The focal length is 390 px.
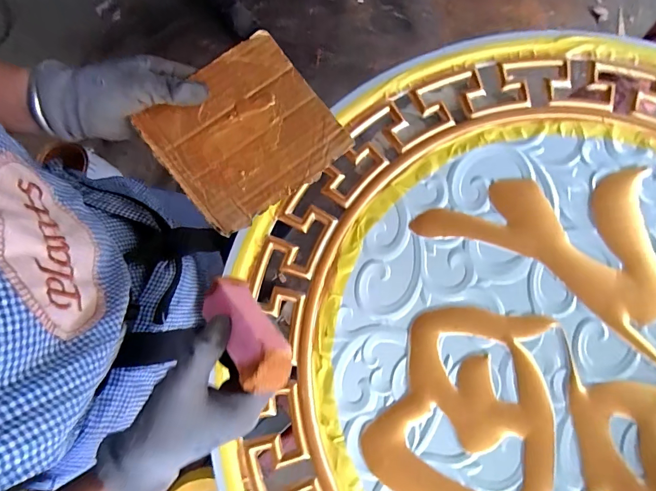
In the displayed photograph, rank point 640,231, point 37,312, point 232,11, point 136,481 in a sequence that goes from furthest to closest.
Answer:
point 232,11, point 640,231, point 136,481, point 37,312

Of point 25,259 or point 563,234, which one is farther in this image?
point 563,234

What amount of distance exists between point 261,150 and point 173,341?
0.240 m

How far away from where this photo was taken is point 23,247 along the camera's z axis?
227mm

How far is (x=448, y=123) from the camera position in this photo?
1.664 ft

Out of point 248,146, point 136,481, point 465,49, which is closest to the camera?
point 136,481

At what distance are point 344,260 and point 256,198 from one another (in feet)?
0.473

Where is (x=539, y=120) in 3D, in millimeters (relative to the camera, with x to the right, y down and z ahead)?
(274, -163, 509)

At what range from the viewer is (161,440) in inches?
10.44

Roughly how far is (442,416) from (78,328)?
0.364m

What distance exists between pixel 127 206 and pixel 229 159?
0.409ft

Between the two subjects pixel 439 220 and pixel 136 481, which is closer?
pixel 136 481

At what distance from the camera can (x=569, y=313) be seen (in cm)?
45.3

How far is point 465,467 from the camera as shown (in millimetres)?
420

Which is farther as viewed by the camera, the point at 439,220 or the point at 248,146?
the point at 439,220

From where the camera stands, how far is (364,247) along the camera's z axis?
0.473 m

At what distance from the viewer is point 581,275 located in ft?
1.516

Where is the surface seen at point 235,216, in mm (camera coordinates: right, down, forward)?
(-87, -28, 370)

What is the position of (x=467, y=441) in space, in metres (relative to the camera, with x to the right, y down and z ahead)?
(0.151, 0.213, 0.425)

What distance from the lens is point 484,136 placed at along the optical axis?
0.501m

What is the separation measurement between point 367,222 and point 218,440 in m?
0.289

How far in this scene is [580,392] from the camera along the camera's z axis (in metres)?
0.439

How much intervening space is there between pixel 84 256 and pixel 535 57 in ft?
1.902
